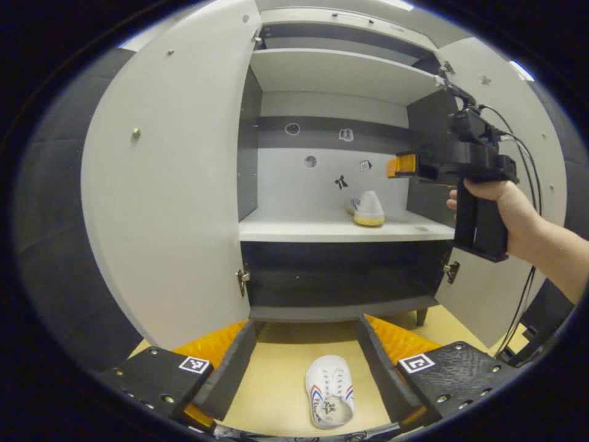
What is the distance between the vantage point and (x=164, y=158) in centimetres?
12.6

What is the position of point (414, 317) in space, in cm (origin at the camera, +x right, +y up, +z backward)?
(35.0, -32.2, -43.2)

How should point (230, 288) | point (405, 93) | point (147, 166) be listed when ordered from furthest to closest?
point (405, 93) → point (230, 288) → point (147, 166)

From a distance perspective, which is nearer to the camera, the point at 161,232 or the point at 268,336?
the point at 161,232

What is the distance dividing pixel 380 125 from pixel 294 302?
0.602 m

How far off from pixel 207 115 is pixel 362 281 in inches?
20.97

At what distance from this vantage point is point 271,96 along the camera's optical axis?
46.4 cm

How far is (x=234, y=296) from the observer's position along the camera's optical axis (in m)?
0.287

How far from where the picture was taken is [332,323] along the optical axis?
0.457 m

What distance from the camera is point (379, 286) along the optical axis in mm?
452

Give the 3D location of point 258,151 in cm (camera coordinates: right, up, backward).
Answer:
(-10.2, 22.0, -51.5)

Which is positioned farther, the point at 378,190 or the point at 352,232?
the point at 378,190

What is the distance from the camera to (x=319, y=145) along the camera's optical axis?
1.673ft

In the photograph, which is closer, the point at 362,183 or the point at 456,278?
the point at 456,278

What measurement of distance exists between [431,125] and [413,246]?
1.322ft

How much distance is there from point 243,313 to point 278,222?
219 mm

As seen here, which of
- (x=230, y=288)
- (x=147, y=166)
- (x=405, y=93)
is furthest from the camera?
(x=405, y=93)

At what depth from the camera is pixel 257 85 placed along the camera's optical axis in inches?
15.86

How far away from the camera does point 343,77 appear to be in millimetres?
366

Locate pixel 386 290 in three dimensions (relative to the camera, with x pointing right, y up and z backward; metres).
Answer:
(0.234, -0.202, -0.435)

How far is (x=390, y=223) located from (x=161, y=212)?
42.3 cm

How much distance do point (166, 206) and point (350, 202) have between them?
505 millimetres

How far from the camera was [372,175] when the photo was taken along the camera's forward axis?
1.754 feet
